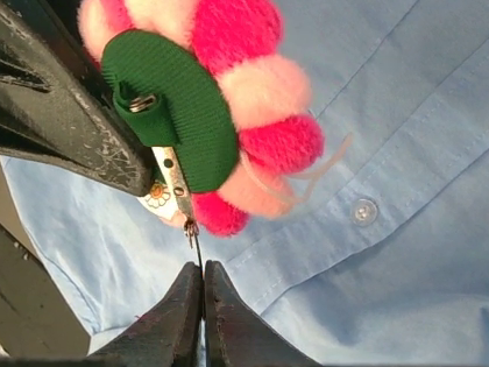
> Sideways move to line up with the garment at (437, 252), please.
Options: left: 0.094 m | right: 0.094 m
right: 0.094 m
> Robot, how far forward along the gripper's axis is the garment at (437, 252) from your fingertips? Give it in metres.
0.023 m.
